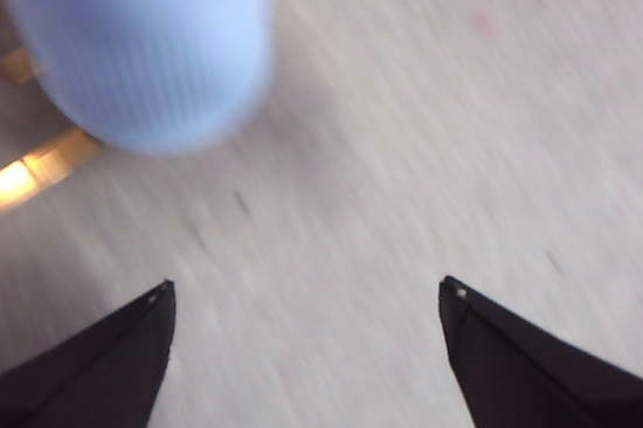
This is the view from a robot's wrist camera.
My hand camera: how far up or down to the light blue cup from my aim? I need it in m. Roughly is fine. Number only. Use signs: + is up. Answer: +0.07
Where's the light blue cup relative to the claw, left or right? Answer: left
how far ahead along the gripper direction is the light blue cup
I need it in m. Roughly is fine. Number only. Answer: 0.01
